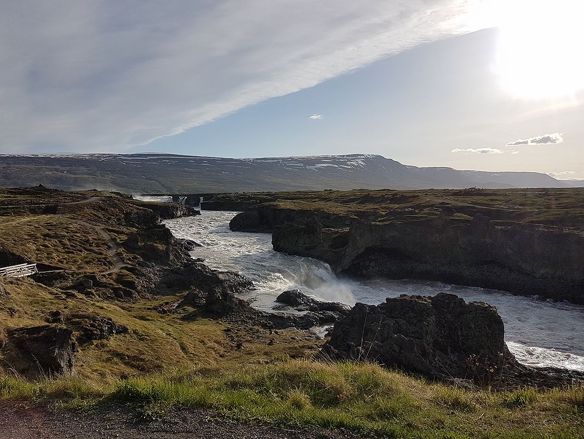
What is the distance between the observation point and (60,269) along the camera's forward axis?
31266mm

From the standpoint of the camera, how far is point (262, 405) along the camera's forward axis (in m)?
8.34

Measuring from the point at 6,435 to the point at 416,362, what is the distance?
13.8 meters

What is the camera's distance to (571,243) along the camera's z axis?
38.8 meters

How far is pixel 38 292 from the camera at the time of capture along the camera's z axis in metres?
23.6

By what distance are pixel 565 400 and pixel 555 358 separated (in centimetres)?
2006

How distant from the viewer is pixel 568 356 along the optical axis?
24.7m

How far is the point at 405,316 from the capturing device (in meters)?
19.8

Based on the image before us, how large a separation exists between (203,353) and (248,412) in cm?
1382

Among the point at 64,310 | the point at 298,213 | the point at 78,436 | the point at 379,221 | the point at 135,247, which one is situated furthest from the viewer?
the point at 298,213

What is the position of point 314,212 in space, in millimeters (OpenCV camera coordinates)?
(4576, -1412, 73125)

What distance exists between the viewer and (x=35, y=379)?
12.2 m

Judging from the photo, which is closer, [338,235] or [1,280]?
[1,280]

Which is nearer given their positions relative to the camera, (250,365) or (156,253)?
(250,365)

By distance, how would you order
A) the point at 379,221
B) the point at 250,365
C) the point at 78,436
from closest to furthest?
the point at 78,436 < the point at 250,365 < the point at 379,221

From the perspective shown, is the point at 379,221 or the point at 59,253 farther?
the point at 379,221

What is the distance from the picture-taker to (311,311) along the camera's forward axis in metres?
31.4

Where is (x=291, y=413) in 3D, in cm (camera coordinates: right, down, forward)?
(-2, 429, 785)

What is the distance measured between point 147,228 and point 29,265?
28007mm

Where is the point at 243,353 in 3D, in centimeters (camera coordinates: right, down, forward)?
(-291, 803, 2127)

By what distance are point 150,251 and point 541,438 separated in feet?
135

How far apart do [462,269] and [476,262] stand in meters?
1.99

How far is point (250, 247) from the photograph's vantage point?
195 feet
